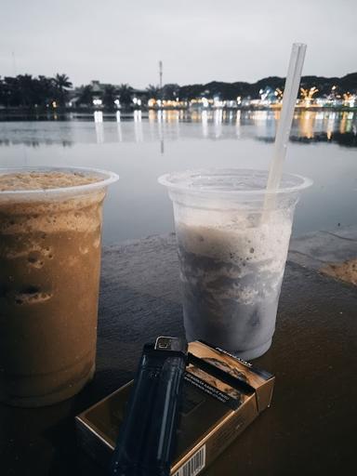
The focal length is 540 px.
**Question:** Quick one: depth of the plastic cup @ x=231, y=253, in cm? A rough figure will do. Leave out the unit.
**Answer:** 33

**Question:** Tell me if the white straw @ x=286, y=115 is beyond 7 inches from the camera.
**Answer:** Yes

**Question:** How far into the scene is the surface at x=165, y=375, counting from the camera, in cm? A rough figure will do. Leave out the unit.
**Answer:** 27

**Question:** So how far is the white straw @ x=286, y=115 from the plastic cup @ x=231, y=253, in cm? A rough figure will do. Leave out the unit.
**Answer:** 9

